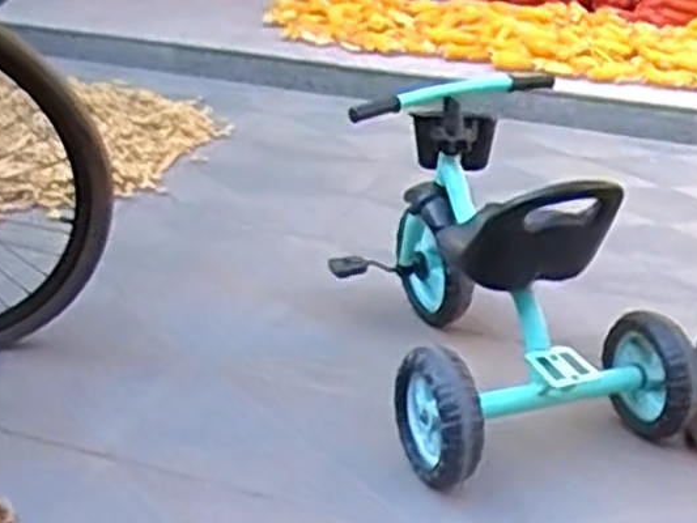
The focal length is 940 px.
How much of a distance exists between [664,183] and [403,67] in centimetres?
92.6

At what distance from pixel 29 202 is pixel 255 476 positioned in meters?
1.014

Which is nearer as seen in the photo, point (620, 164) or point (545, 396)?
point (545, 396)

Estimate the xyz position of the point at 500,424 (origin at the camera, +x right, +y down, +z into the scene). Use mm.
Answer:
(233, 250, 1439)

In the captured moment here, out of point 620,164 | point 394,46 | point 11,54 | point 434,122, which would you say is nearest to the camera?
point 11,54

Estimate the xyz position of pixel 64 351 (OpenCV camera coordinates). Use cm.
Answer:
(-47.6, 15.1, 160.0)

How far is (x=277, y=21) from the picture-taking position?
9.491ft

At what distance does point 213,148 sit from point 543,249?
1.323 metres

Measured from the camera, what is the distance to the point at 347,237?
7.298 feet

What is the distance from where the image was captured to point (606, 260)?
6.207 feet

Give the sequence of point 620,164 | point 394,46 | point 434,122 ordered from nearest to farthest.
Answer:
point 434,122
point 620,164
point 394,46

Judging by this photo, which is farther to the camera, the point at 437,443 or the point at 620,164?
the point at 620,164

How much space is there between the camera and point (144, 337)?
1641 mm

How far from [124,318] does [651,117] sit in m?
1.617

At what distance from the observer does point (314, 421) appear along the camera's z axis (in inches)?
58.47

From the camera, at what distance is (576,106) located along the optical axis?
2608 mm

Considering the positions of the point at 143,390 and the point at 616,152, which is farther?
the point at 616,152

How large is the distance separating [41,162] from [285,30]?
3.140 ft

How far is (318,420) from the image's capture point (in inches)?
58.52

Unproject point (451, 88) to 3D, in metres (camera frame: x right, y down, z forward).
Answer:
(0.163, -0.272, 1.475)

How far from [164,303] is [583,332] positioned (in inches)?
33.57

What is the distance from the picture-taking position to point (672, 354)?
1.387 meters

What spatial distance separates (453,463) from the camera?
4.172 feet
